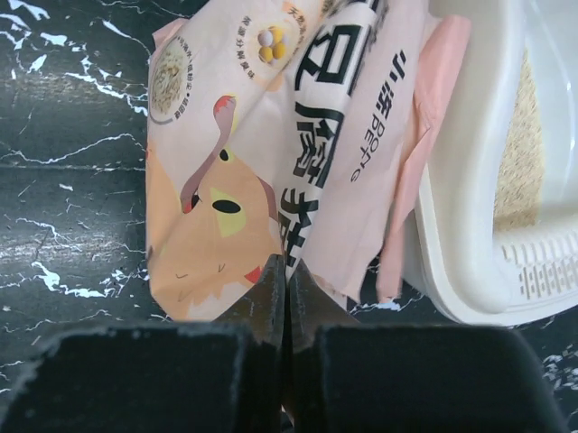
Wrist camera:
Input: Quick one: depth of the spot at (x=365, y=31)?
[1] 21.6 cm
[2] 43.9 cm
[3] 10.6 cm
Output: [3]
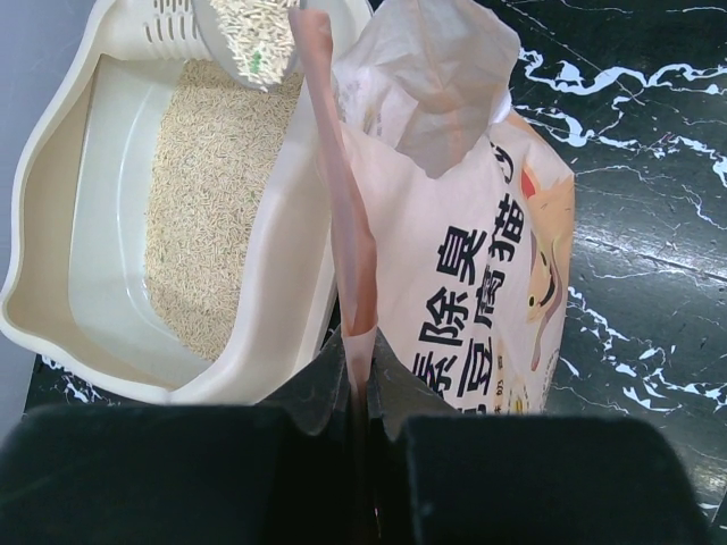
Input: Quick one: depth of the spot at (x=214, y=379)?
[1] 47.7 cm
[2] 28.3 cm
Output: [2]
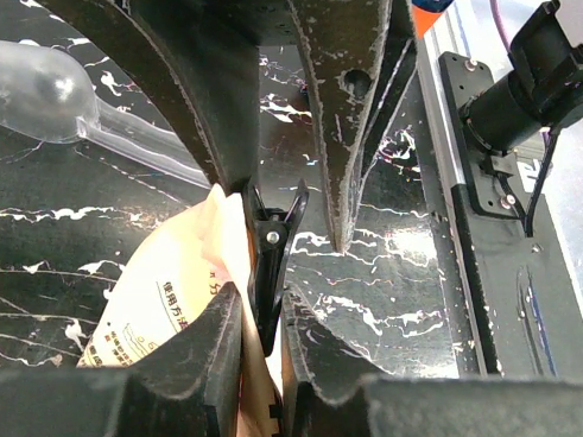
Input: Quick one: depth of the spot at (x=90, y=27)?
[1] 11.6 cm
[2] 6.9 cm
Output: [1]
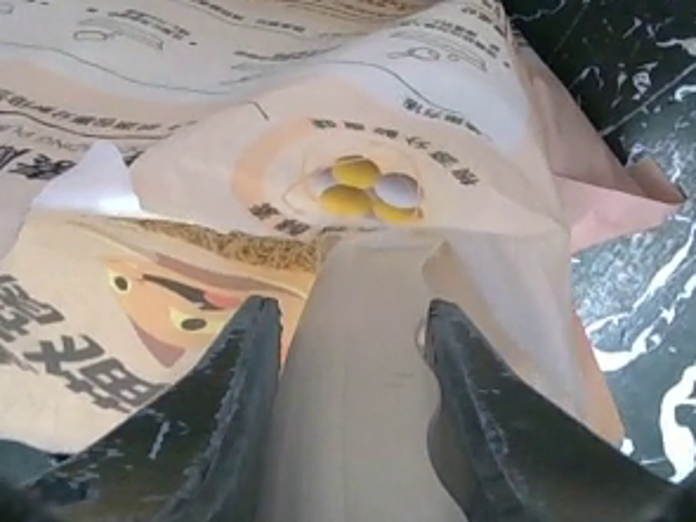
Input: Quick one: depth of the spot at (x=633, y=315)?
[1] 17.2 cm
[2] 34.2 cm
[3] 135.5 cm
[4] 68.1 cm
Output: [2]
